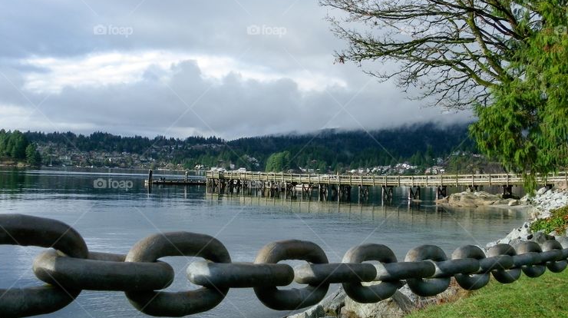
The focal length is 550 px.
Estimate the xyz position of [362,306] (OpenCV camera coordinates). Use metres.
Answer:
(1.27, 2.41, 9.00)

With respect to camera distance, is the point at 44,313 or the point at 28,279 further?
the point at 28,279

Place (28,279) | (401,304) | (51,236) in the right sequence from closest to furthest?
(51,236)
(401,304)
(28,279)

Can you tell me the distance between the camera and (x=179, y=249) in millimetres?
2144

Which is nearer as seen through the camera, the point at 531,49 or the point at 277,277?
the point at 277,277

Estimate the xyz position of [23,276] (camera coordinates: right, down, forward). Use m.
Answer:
(-7.22, 3.25, 14.79)

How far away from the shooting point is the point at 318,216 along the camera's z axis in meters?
45.3

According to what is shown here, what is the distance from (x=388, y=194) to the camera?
7957cm

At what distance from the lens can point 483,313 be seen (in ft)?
18.7

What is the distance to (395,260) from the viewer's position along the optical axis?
3.12 m

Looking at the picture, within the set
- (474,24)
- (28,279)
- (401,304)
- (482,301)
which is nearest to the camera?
(482,301)

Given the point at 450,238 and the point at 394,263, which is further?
the point at 450,238

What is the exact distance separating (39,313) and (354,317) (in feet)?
25.4

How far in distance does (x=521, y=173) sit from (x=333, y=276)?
9109 millimetres

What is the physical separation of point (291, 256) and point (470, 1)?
9.63 meters

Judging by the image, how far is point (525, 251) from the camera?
4803 millimetres

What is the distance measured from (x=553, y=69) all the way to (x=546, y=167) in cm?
288

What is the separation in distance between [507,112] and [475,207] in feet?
175

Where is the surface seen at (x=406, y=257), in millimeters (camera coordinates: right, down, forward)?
(754, 610, 3439)

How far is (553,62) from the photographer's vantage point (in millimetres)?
7752

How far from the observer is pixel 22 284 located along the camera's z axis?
13.2 metres

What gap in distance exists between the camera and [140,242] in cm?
206

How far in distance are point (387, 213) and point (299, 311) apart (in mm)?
37691
